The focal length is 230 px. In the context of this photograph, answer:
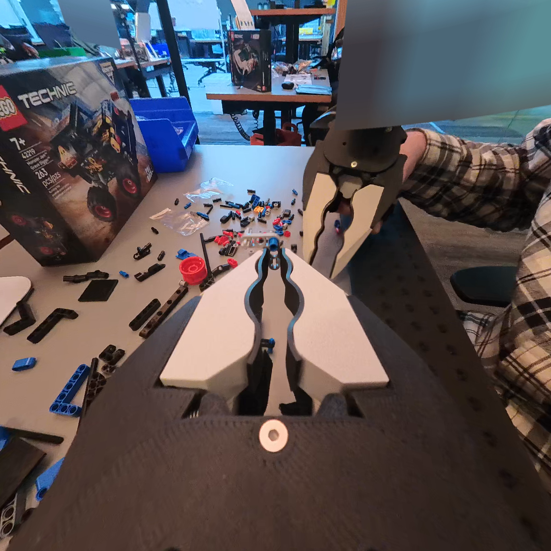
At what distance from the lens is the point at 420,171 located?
293 mm

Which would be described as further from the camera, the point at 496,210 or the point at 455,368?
the point at 496,210

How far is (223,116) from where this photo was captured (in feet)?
11.311

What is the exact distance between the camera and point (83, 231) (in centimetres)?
29.3

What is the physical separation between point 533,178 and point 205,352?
1.405 ft

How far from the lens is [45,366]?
0.715 ft

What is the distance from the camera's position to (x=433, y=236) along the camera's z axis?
1.492 meters

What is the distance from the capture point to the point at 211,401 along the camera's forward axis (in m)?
0.058

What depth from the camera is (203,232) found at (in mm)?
361

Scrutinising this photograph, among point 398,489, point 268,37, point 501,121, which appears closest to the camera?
point 398,489

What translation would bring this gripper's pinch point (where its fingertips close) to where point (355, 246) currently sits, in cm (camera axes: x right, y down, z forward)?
(8.1, -1.4, 8.3)

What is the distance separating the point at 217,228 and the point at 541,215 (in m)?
0.388

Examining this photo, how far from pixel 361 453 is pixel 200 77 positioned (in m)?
6.633

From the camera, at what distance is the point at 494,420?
0.167m

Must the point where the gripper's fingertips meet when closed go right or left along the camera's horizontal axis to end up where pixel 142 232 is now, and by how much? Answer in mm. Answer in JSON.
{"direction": "left", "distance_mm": 207}

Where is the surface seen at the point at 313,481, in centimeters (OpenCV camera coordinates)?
(0.7, 3.8, 4.3)

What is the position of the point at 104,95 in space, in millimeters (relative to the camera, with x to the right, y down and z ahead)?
(-248, -260, 335)

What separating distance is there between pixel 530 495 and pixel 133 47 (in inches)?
133.41

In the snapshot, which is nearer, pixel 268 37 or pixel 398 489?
pixel 398 489

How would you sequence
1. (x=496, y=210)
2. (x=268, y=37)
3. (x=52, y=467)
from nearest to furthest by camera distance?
1. (x=52, y=467)
2. (x=496, y=210)
3. (x=268, y=37)

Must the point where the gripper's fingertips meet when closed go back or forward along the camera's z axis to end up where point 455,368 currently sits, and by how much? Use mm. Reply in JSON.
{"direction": "forward", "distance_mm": 40}

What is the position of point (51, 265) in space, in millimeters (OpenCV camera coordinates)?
(-299, -14, 309)

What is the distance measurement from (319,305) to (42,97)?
1.193ft

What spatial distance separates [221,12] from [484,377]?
7219 mm

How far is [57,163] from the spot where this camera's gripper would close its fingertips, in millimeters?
289

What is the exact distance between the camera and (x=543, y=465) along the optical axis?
0.616 feet

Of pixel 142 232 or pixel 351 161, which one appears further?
pixel 142 232
